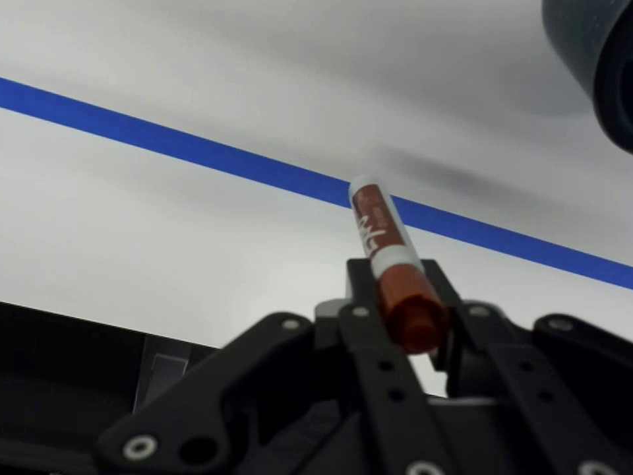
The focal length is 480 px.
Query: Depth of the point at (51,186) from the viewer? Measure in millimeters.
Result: 368 millimeters
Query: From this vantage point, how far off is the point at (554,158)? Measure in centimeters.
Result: 33.4 centimeters
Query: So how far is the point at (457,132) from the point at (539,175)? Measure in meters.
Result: 0.073 meters
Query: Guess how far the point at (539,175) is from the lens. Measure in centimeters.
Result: 34.4 centimeters
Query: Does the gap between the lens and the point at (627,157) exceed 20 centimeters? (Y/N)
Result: Y
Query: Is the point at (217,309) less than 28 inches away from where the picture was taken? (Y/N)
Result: Y
